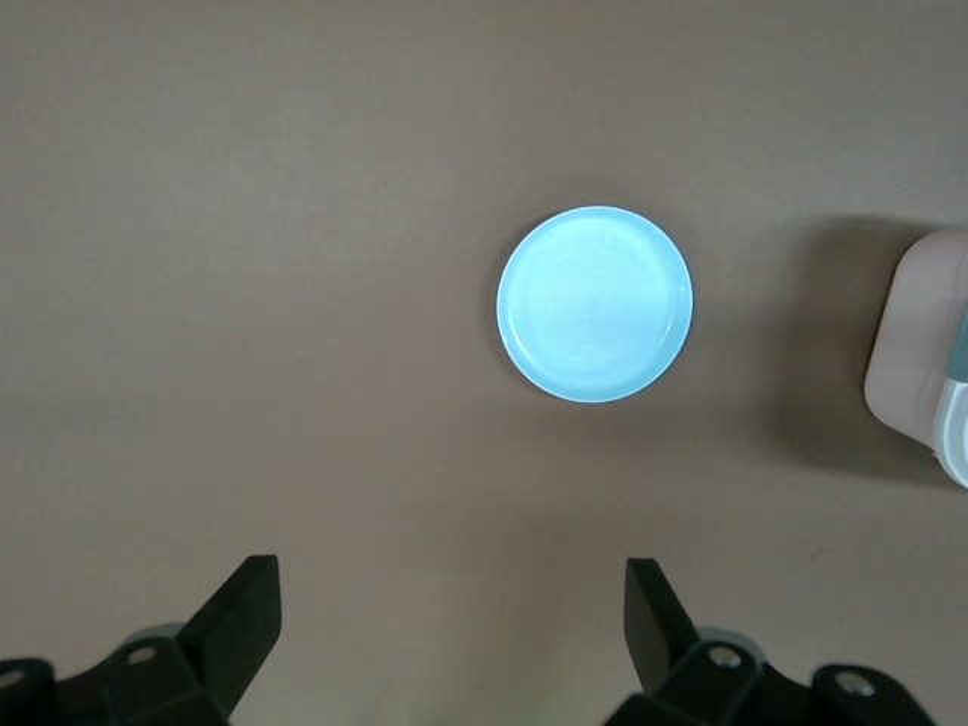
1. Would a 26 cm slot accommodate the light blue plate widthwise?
Yes.
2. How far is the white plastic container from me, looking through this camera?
50.2 cm.
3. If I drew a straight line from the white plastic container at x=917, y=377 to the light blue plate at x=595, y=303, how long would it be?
28.5 cm.
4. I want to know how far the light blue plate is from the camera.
56.7 cm.
